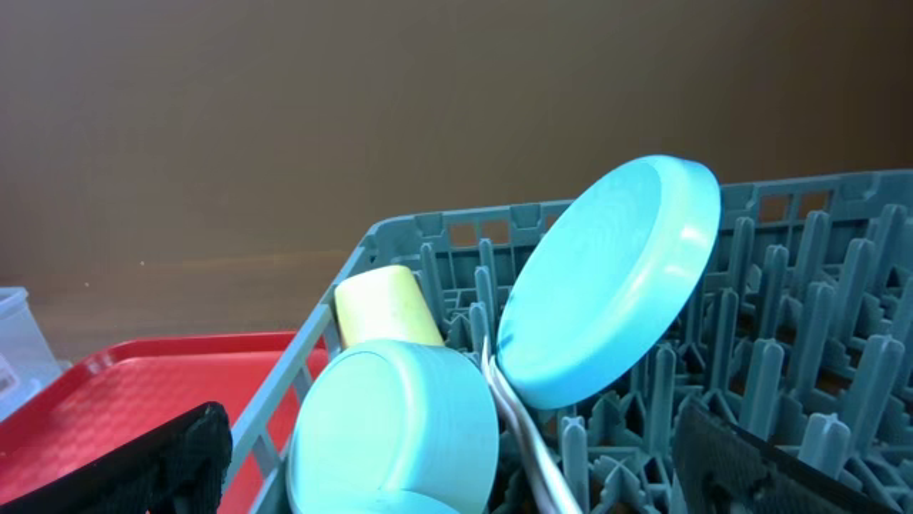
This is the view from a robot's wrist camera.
the plate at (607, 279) lateral offset from jaws: right by 0.081 meters
TCP advance needed to reach the bowl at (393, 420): 0.086 meters
end effector lateral offset to the bowl: left by 0.027 meters
